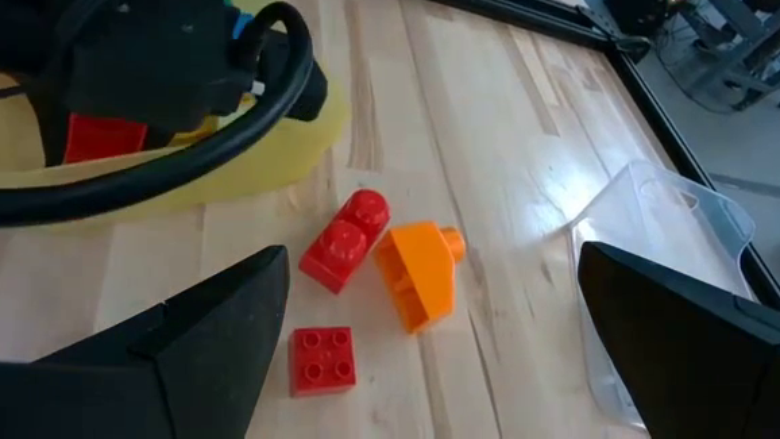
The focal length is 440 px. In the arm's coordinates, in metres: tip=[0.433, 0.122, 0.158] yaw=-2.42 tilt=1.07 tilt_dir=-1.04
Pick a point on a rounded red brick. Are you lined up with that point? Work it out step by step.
Rounded red brick: pixel (344, 239)
Spot straight below the gripper: (320, 418)
Error right in the picture: about -0.004 m
Error up in the picture: about 0.088 m
Picture right, in the arm's axes = (cos(yaw), sin(yaw)) = (cos(-2.42), sin(-2.42)) = (-0.751, -0.661)
Picture up, in the arm's axes = (-sin(yaw), cos(yaw)) = (0.661, -0.751)
Move = error right * picture right + error up * picture up = -0.004 * (-0.751, -0.661) + 0.088 * (0.661, -0.751) = (0.061, -0.063) m
Goal = tip + move = (0.433, 0.122) + (0.061, -0.063) = (0.494, 0.059) m
Length of the move = sqrt(0.061^2 + (-0.063)^2) = 0.088 m
Lined up (within 0.02 m)? 0.088 >= 0.02, so no
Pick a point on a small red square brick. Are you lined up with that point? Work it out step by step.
Small red square brick: pixel (324, 357)
Spot straight below the gripper: (320, 418)
Error right in the picture: about -0.005 m
Error up in the picture: about 0.024 m
Picture right, in the arm's axes = (cos(yaw), sin(yaw)) = (cos(-2.42), sin(-2.42)) = (-0.751, -0.661)
Picture up, in the arm's axes = (-sin(yaw), cos(yaw)) = (0.661, -0.751)
Move = error right * picture right + error up * picture up = -0.005 * (-0.751, -0.661) + 0.024 * (0.661, -0.751) = (0.020, -0.015) m
Goal = tip + move = (0.433, 0.122) + (0.020, -0.015) = (0.453, 0.107) m
Length of the move = sqrt(0.020^2 + (-0.015)^2) = 0.025 m
Lined up (within 0.02 m)? 0.025 >= 0.02, so no
